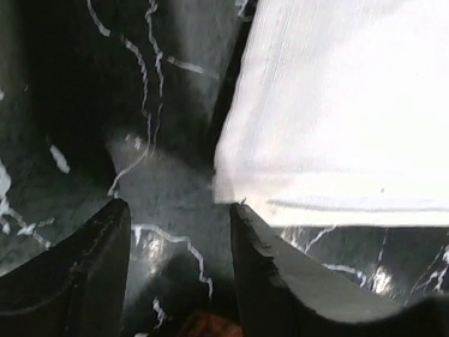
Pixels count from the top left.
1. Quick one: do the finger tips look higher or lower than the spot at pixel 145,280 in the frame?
Higher.
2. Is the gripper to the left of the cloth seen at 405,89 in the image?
Yes.
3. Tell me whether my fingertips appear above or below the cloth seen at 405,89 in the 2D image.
Below.
